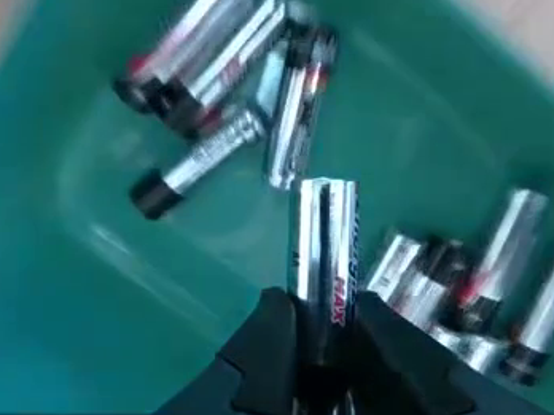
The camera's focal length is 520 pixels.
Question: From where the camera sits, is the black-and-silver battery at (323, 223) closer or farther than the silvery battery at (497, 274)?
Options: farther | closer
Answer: closer

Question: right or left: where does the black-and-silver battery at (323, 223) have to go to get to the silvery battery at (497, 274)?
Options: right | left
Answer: right

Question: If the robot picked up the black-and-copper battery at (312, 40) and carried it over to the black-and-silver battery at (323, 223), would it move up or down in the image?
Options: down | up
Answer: down

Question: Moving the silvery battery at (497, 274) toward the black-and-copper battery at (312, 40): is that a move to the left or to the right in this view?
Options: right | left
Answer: left

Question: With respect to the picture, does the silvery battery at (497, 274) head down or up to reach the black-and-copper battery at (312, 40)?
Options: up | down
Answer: up

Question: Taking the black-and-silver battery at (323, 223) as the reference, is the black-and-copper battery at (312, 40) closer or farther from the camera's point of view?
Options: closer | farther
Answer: farther

